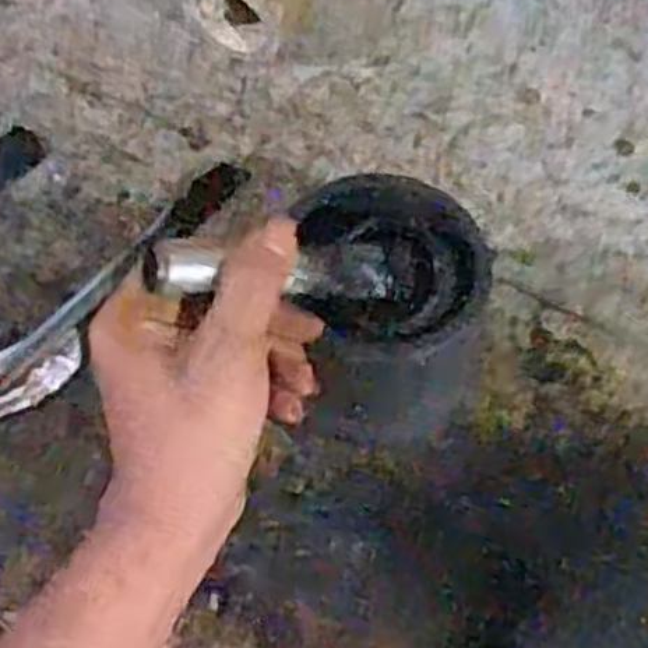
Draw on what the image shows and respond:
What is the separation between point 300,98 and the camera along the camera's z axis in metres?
0.64

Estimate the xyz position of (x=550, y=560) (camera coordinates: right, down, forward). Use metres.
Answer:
(0.112, 0.116, 0.507)

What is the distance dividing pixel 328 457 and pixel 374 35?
11.59 inches

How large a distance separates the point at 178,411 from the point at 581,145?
1.162 feet

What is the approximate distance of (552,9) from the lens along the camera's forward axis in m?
0.67

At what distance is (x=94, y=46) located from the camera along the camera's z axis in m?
0.66

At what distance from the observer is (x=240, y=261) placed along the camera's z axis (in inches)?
15.58

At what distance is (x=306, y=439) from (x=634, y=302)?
0.20 m

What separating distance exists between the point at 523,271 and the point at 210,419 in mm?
260

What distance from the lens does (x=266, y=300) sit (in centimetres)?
39.7

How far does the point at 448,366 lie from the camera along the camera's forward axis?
0.55 m

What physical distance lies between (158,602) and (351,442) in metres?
0.17

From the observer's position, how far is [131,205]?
0.60 metres

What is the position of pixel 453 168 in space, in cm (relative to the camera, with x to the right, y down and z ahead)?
(8.0, -9.7, 61.8)

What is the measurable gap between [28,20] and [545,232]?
14.58 inches

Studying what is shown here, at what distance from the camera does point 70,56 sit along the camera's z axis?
0.66m

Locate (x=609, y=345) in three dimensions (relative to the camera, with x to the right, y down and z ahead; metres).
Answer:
(0.158, 0.011, 0.560)

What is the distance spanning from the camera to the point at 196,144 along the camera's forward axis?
62.2cm
